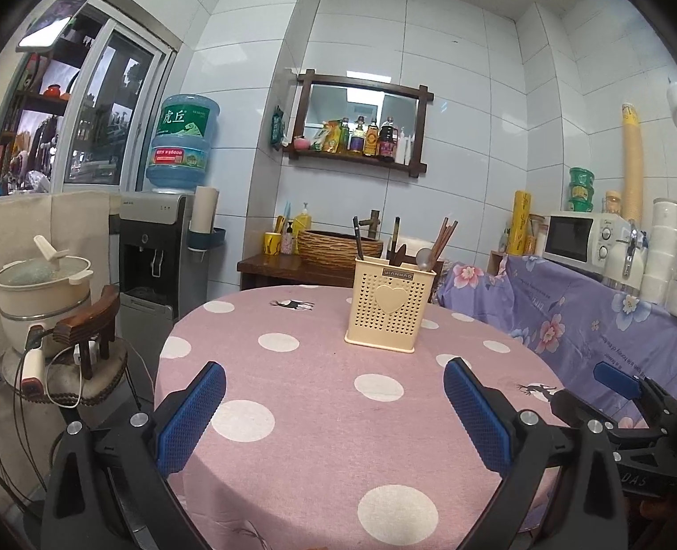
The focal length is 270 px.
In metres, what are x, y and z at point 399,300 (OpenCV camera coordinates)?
(0.107, 0.044, 0.465)

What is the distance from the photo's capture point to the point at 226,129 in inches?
39.52

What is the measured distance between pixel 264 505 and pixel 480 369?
433 mm

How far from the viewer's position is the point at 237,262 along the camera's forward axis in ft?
3.460

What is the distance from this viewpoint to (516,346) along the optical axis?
21.84 inches

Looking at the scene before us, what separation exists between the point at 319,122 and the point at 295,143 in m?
0.226

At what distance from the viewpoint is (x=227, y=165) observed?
1.039 meters

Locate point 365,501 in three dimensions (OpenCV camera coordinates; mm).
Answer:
(24, 194, 172)

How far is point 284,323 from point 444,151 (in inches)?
53.46

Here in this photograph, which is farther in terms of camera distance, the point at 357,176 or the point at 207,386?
the point at 357,176

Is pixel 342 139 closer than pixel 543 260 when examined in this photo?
No

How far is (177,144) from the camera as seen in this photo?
31.39 inches

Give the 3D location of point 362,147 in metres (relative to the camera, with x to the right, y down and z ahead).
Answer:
(0.125, -0.668, 1.307)

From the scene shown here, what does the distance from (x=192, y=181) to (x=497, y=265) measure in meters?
1.619

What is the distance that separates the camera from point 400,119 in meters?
1.349

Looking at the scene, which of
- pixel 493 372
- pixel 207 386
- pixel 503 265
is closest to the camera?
pixel 207 386

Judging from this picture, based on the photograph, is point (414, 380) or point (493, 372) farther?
point (493, 372)

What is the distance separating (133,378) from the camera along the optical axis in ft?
3.062

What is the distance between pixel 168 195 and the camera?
2.611 ft

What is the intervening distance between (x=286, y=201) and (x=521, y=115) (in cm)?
165.0

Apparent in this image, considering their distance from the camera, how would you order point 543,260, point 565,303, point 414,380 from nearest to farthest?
point 414,380, point 565,303, point 543,260

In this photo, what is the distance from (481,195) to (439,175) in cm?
28.7

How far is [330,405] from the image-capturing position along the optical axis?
308mm
